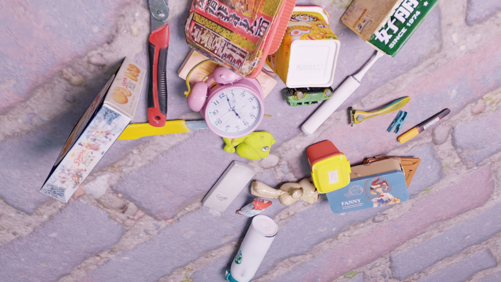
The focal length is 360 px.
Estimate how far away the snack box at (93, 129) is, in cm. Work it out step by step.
Opposite edges: (143, 68), (49, 196)
Actual size ≈ 24.9 cm
Apparent size = sqrt((143 - 49)^2 + (196 - 68)^2) = 159 px
Depth = focal length * actual size / apparent size = 360 * 24.9 / 159 = 56.4 cm
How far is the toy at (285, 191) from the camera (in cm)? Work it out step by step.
Opposite edges: (251, 194), (317, 190)
Actual size ≈ 14.7 cm
Apparent size = sqrt((317 - 251)^2 + (194 - 190)^2) = 66 px
Depth = focal length * actual size / apparent size = 360 * 14.7 / 66 = 80.2 cm
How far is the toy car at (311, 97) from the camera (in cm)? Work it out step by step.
Opposite edges: (284, 94), (332, 93)
Actual size ≈ 9.1 cm
Apparent size = sqrt((332 - 284)^2 + (94 - 93)^2) = 48 px
Depth = focal length * actual size / apparent size = 360 * 9.1 / 48 = 68.2 cm
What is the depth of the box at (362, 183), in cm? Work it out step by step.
Opposite edges: (325, 194), (405, 178)
Actual size ≈ 18.1 cm
Apparent size = sqrt((405 - 325)^2 + (194 - 178)^2) = 82 px
Depth = focal length * actual size / apparent size = 360 * 18.1 / 82 = 79.5 cm
